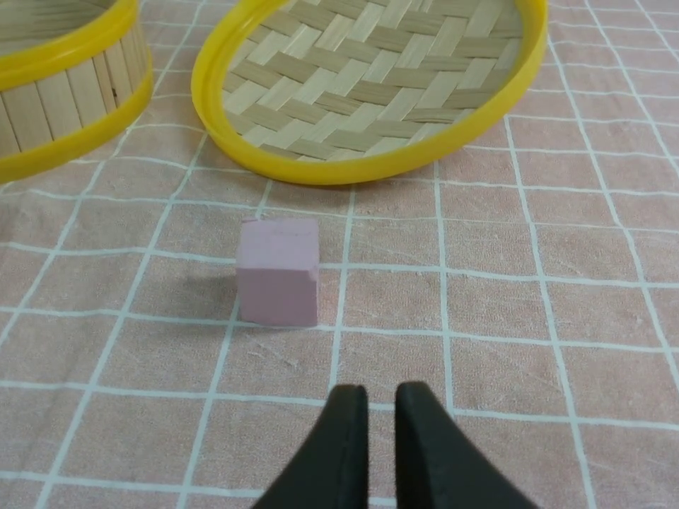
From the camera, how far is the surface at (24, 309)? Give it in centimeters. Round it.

29

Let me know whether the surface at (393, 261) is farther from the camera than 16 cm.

Yes

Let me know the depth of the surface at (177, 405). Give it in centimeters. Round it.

25

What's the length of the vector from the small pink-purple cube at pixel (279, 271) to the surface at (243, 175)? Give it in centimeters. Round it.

12

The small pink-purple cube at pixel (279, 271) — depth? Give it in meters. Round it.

0.26

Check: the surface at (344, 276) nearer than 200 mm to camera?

No

